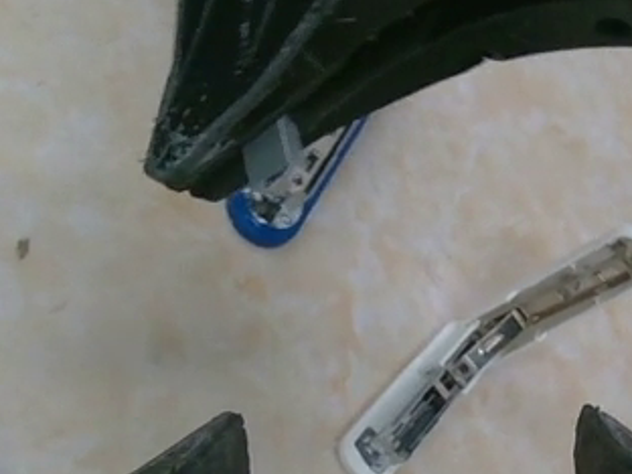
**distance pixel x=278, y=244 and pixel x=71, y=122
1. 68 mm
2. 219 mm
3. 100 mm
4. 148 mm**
3

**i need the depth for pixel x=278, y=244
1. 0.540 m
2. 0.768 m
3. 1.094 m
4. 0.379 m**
4

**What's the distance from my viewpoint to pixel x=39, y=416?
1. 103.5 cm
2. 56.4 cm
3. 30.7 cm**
3

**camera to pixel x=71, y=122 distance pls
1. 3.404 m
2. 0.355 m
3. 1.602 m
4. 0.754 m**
2

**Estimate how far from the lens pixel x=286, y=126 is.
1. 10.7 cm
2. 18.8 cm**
2

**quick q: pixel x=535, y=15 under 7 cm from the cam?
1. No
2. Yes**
1

